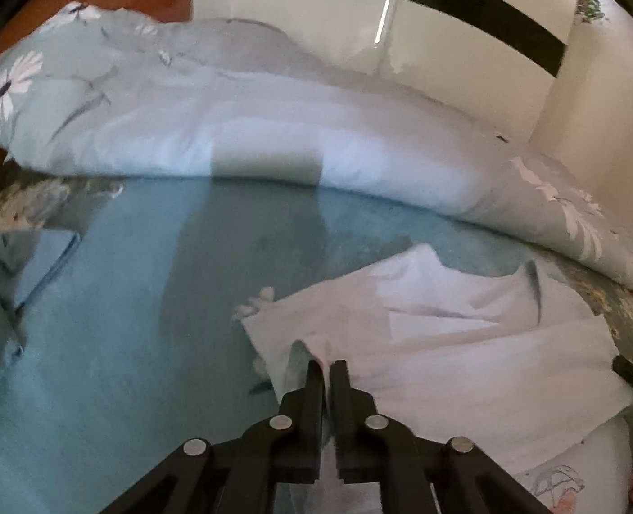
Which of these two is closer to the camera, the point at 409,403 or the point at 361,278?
the point at 409,403

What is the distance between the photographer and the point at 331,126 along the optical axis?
10.37 inches

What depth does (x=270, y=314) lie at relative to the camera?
0.511 feet

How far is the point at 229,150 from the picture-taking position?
0.833 ft

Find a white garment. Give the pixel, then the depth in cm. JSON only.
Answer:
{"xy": [475, 356], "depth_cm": 14.9}

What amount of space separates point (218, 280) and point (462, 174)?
26.1cm

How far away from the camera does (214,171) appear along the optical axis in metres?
0.262

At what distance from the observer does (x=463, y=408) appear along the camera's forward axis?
12.4 centimetres

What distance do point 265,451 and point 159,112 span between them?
361 mm

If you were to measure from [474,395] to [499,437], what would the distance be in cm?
3.4

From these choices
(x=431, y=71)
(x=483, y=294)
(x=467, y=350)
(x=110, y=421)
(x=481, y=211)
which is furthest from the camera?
(x=431, y=71)

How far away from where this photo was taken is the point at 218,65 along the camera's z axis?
0.463 meters

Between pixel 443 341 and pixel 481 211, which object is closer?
pixel 443 341

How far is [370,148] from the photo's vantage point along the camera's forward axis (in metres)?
0.259

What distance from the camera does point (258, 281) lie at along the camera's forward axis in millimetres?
185

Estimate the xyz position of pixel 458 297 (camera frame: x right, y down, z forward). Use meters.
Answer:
(0.107, 0.028, 0.186)

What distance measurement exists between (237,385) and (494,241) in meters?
0.300

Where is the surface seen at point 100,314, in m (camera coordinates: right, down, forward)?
(-0.148, 0.033, 0.143)

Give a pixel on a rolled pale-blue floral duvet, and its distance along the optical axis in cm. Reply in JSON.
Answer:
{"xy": [227, 122], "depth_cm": 25.8}
